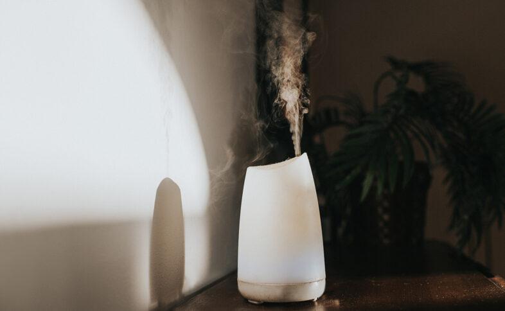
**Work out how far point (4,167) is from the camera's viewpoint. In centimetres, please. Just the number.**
68.1

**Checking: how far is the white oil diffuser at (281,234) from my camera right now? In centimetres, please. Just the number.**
90.2

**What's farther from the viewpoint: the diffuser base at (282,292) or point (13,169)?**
diffuser base at (282,292)

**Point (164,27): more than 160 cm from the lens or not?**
No

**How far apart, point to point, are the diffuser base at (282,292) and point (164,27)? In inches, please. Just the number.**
14.7

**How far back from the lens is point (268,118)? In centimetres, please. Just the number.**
134.4

